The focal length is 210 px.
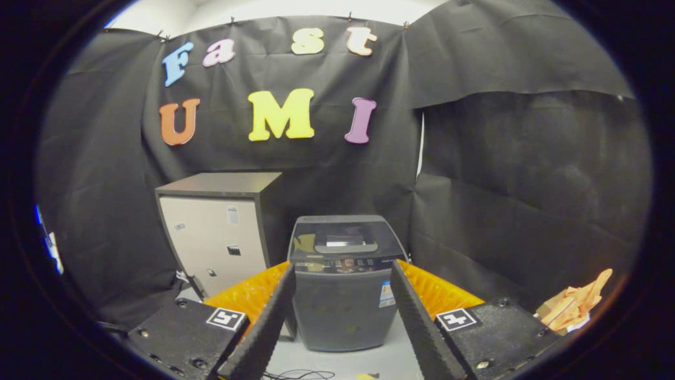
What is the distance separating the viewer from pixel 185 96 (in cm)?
87.4

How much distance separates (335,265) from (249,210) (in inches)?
11.69

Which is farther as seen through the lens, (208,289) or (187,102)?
(187,102)

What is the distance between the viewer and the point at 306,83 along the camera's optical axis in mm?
973

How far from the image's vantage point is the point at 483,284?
0.610 meters

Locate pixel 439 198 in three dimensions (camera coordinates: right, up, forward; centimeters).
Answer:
(50.2, -5.1, 94.5)

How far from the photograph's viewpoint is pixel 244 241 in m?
0.518

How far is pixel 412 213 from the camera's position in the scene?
115.7 centimetres

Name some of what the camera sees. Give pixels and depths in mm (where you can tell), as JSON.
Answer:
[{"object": "orange garment", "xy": [575, 307]}, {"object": "washing machine", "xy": [341, 285], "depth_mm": 540}]

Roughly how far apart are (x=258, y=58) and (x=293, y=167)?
77.4 cm

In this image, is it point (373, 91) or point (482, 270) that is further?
point (373, 91)

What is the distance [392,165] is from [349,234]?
0.582 meters

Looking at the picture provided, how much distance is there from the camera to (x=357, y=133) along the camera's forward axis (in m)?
1.134

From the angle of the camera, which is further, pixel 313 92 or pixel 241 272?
pixel 313 92

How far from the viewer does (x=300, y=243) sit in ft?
2.230

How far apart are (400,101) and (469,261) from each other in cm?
102.2

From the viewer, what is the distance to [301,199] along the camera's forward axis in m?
1.207

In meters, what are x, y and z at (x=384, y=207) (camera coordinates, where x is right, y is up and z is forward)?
(0.285, -0.123, 1.250)
